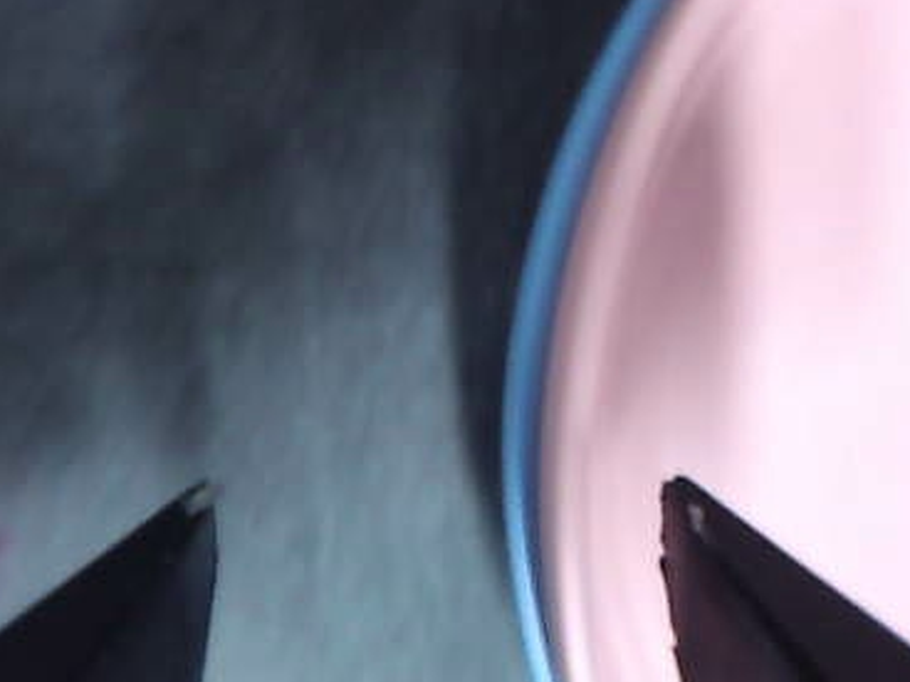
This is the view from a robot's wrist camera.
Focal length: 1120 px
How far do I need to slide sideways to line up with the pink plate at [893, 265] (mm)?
Looks like 68 millimeters right.
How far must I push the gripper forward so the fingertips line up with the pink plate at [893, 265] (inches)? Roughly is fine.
Approx. 2 inches.
